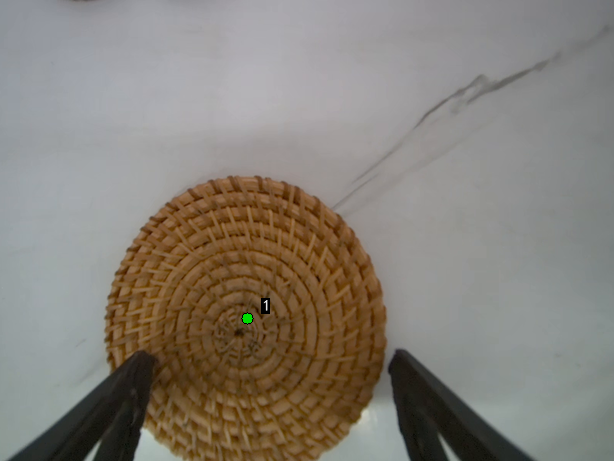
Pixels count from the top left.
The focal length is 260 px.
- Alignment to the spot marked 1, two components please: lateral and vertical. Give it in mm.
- left 9 mm, up 16 mm
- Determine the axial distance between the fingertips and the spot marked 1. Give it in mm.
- 7 mm
